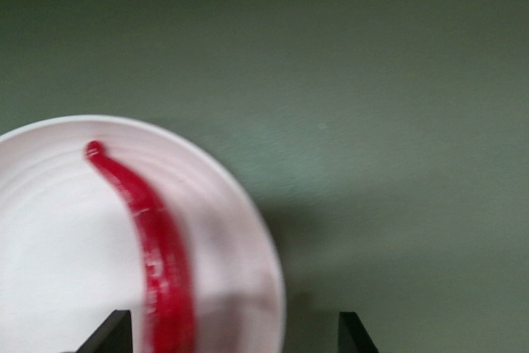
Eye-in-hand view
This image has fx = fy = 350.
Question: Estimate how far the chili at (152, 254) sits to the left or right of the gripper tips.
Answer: Close to 4.3 cm left.

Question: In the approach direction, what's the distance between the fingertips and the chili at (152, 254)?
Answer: Around 1.5 cm forward.

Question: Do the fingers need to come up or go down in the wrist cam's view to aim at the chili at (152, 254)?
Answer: Move the hand up.

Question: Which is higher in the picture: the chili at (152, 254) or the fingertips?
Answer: The chili at (152, 254) is higher in the picture.

